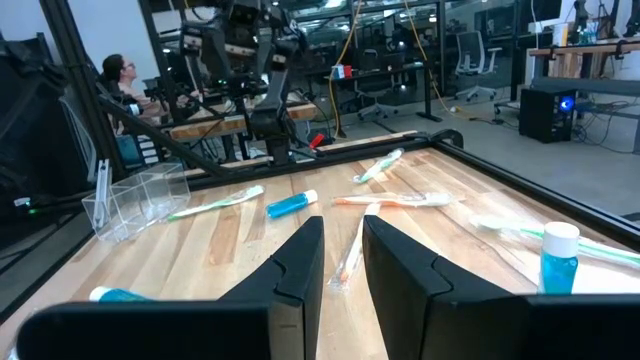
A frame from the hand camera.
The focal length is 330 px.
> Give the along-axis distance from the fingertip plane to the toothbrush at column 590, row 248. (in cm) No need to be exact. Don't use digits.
Twenty-one centimetres.
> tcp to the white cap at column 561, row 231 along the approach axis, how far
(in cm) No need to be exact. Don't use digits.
Twelve centimetres.
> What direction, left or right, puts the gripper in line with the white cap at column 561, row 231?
Right.
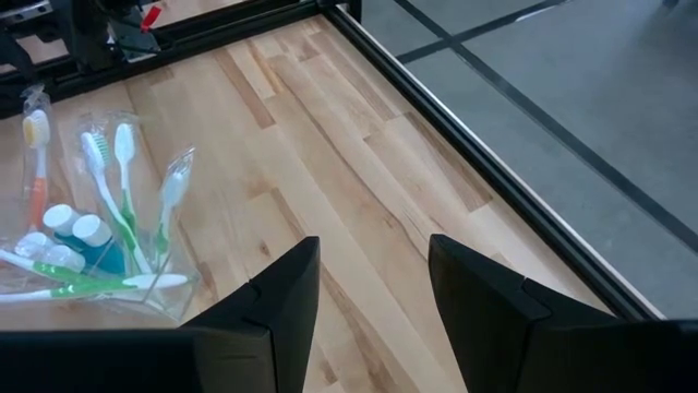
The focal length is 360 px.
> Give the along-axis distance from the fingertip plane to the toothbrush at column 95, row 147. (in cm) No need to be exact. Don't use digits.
Seventeen centimetres.
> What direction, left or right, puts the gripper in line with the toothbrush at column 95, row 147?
Left.
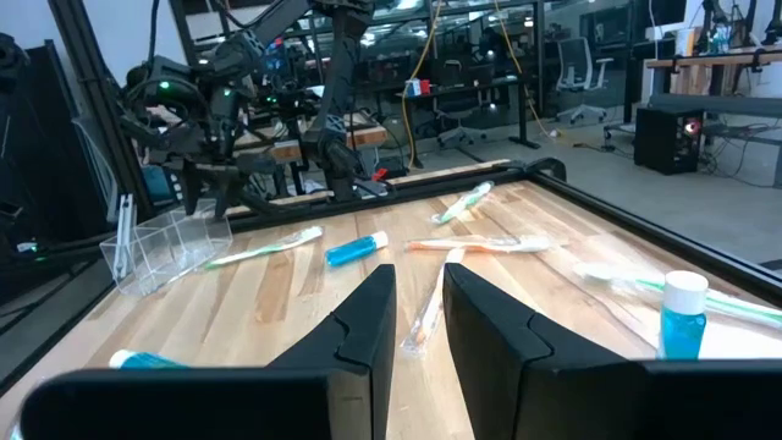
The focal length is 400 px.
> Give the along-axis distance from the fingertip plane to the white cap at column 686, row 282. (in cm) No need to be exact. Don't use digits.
Twelve centimetres.
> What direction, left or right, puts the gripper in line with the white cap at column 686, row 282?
Right.
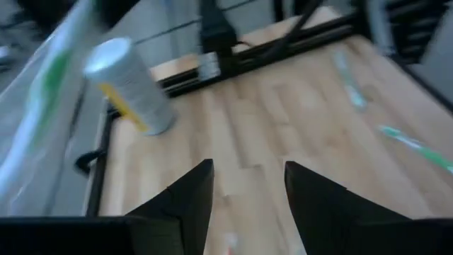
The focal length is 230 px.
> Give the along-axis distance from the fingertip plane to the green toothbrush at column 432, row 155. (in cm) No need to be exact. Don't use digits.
Twenty-five centimetres.
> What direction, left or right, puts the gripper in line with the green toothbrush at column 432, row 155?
Right.
